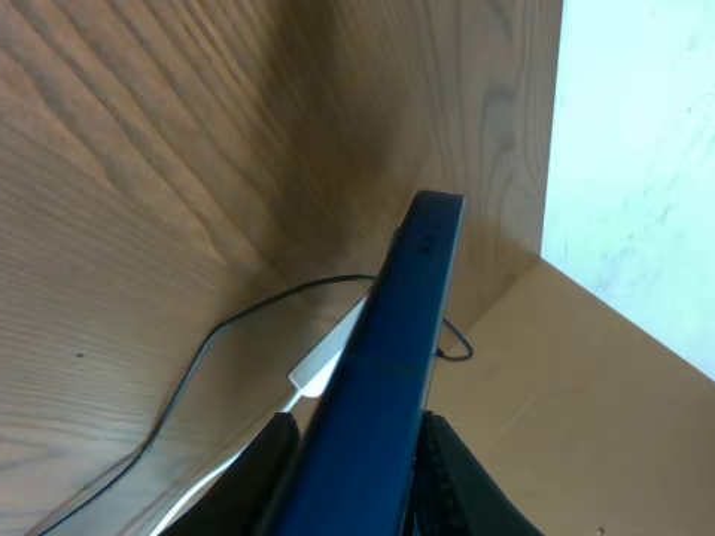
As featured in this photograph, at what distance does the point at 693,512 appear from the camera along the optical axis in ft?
2.27

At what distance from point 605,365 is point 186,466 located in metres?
0.67

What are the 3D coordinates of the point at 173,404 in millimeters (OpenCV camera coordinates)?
(-153, 114, 403)

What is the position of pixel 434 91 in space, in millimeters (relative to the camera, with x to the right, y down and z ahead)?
(59, -135, 369)

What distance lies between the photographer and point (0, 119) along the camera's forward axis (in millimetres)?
191

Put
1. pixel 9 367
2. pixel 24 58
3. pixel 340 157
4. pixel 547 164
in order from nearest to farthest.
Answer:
1. pixel 24 58
2. pixel 9 367
3. pixel 340 157
4. pixel 547 164

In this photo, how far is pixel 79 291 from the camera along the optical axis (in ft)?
0.88

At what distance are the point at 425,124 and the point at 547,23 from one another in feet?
0.48

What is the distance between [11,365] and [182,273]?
0.347 feet

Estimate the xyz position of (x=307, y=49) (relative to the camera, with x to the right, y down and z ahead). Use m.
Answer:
(-0.027, -0.120, 0.267)

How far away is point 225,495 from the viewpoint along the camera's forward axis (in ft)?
0.20

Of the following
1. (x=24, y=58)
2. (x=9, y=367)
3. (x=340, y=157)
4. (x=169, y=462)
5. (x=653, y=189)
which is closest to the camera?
(x=24, y=58)

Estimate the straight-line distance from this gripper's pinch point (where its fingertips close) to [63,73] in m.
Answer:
0.19

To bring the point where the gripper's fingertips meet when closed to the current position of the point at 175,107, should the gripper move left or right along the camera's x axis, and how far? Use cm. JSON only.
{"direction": "left", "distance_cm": 8.9}

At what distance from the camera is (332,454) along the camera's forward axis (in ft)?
0.23

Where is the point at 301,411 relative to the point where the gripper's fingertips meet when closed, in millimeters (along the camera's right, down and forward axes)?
(-70, 146, 511)

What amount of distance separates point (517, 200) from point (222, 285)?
0.44 meters

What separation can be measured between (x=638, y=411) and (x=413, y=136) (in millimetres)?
648

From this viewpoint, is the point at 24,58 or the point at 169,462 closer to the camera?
the point at 24,58

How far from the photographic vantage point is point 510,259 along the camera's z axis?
80.4 cm

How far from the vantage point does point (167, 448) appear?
17.62 inches

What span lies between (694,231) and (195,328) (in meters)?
0.52

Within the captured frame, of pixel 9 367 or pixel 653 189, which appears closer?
pixel 9 367

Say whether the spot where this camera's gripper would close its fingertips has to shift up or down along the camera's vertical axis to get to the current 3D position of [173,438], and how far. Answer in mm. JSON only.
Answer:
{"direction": "down", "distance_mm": 122}

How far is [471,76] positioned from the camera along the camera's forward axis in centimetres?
39.0

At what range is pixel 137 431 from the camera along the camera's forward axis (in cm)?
39.6

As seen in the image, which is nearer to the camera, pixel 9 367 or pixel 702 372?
pixel 9 367
